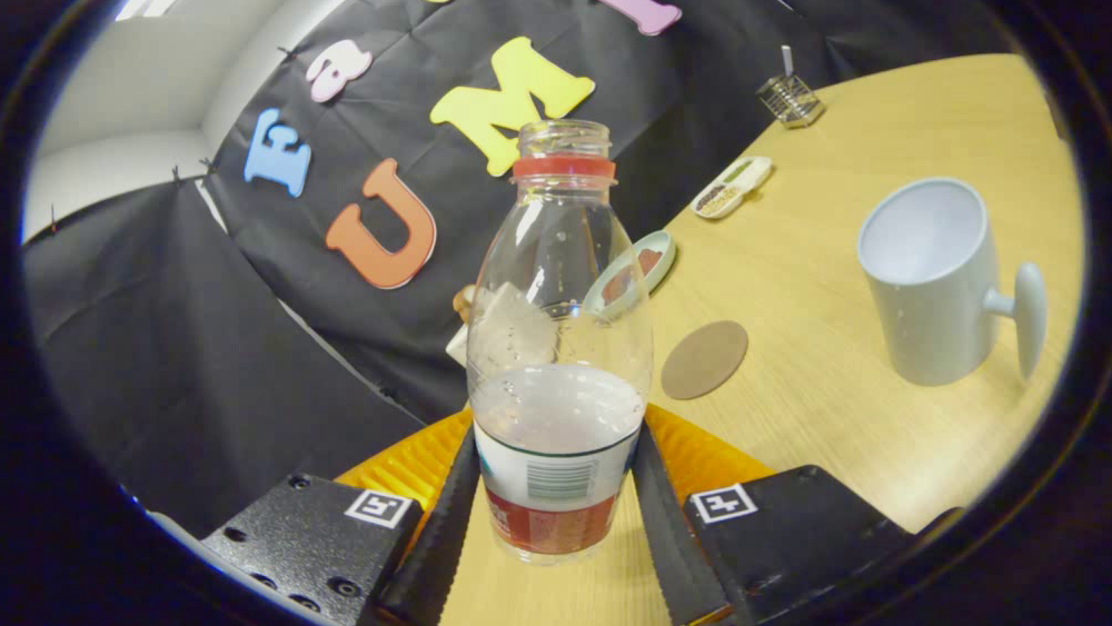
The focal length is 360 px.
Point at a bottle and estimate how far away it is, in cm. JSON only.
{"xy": [558, 330], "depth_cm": 9.7}
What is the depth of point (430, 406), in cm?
94.9
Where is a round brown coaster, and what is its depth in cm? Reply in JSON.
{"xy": [706, 356], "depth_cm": 35.5}
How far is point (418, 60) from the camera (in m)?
0.814
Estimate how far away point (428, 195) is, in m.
0.848
